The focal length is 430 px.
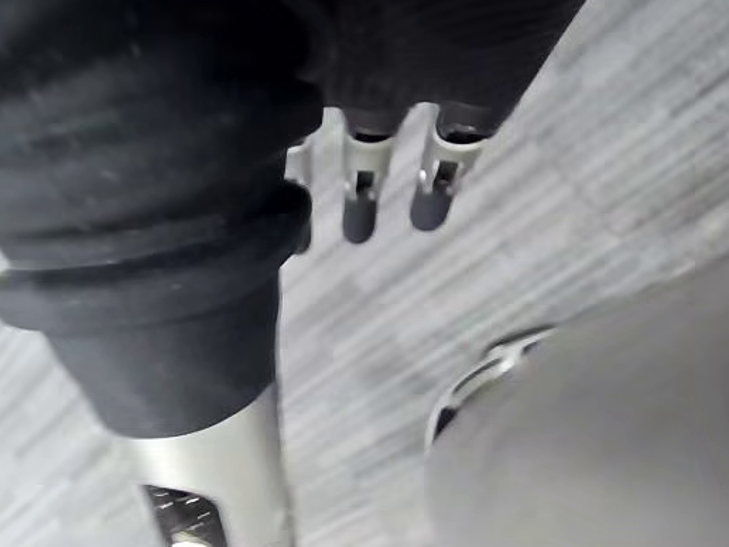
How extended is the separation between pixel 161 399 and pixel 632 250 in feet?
1.90

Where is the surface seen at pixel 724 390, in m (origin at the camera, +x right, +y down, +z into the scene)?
(0.138, 0.046, 0.175)

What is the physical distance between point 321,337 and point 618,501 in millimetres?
524

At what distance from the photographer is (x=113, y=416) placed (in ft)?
0.19

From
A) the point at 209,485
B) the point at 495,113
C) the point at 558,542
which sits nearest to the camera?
the point at 209,485

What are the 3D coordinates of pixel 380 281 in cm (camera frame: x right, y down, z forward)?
(2.4, 1.4, 64.0)

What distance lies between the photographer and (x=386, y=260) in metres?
0.64

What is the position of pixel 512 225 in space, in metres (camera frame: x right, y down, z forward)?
(0.189, -0.060, 0.577)

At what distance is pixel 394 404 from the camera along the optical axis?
61.8 cm

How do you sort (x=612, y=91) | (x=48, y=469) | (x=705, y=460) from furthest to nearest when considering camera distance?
1. (x=48, y=469)
2. (x=612, y=91)
3. (x=705, y=460)

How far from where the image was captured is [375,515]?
0.62 metres

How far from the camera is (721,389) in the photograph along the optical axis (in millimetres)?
176

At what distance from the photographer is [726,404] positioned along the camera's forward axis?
170 mm

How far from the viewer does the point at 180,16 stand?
0.132ft

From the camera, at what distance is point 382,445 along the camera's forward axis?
0.62 m

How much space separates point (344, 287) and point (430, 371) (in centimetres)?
17.9

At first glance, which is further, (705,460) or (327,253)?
(327,253)

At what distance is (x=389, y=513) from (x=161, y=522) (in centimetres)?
63.4

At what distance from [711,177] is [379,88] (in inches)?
22.22

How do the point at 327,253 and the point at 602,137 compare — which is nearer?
the point at 602,137

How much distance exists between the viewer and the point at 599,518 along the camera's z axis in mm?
178

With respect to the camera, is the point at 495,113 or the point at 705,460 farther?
the point at 705,460

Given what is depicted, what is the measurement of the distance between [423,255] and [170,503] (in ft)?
1.88
